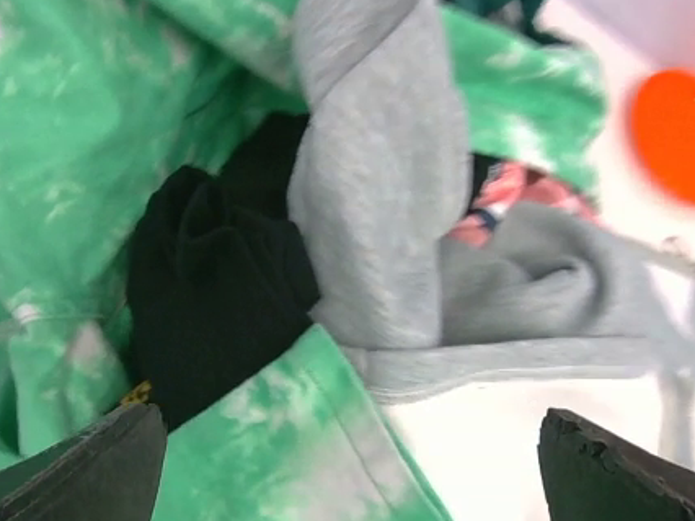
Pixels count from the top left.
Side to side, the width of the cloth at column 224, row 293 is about 0.084 m.
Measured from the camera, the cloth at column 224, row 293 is 0.267 m away.
